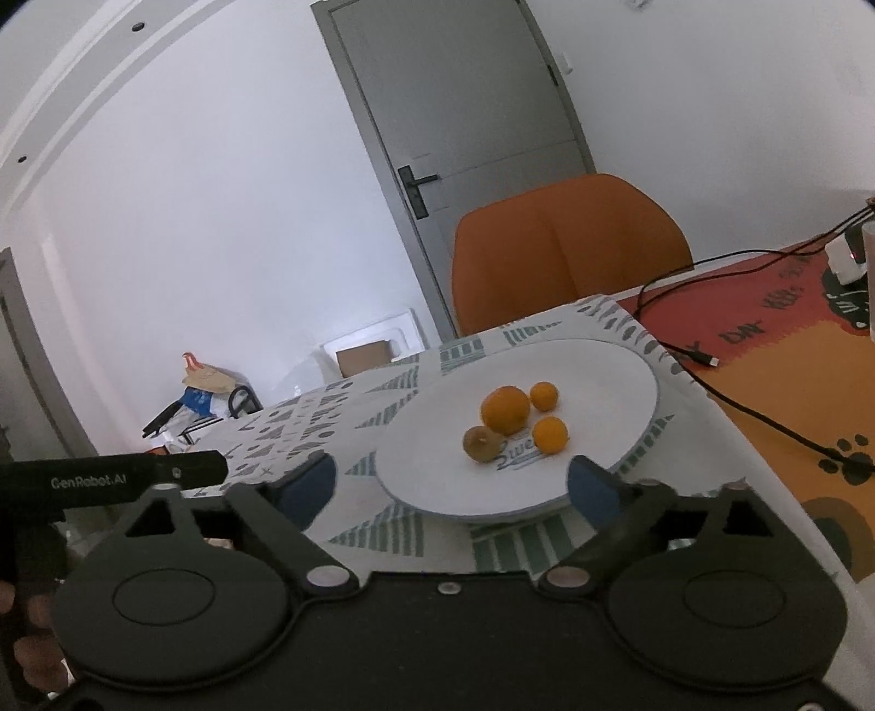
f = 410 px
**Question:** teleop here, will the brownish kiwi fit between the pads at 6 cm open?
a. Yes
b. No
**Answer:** a

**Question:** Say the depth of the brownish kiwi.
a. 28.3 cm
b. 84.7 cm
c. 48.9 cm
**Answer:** a

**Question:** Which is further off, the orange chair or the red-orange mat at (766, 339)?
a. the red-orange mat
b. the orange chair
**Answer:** b

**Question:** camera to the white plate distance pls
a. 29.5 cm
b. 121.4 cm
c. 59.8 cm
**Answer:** a

